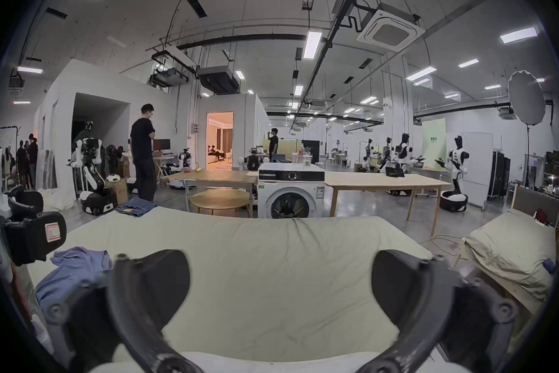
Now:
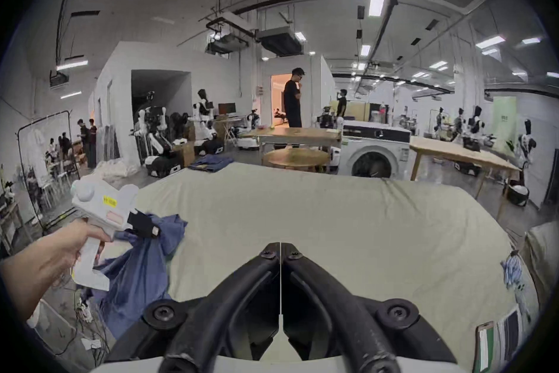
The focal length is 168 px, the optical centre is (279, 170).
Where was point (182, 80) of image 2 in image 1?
[121, 110]
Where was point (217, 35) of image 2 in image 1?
[161, 67]
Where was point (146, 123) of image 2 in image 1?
[82, 155]
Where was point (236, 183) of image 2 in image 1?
[156, 228]
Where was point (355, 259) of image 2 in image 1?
[247, 296]
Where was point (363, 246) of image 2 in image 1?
[257, 285]
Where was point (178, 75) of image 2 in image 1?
[118, 105]
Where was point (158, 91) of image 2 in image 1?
[96, 120]
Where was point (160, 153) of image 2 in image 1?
[94, 188]
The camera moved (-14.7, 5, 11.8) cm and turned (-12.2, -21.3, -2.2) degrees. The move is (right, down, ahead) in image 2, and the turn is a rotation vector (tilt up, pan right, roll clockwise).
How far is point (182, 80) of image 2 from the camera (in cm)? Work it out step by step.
Match in image 1: (121, 110)
Lens distortion: too large to triangulate
Estimated depth ~ 414.1 cm
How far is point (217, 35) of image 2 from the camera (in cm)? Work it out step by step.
Match in image 1: (161, 67)
Lens distortion: too large to triangulate
Estimated depth ~ 403.1 cm
